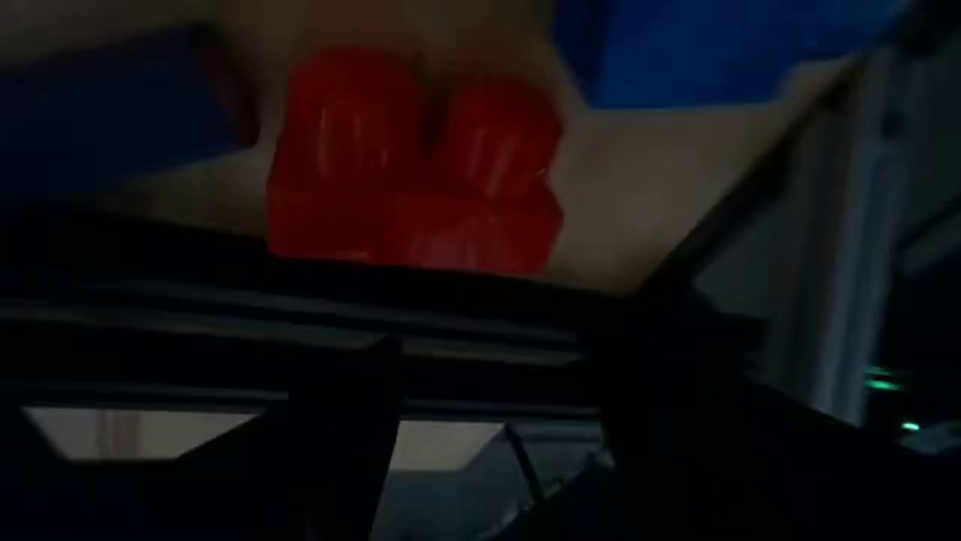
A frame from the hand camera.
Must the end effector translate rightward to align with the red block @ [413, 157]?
No

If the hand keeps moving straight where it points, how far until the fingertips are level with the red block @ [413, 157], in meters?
0.01 meters

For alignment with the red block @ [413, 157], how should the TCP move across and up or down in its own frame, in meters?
0.03 meters to the left / 0.04 meters up

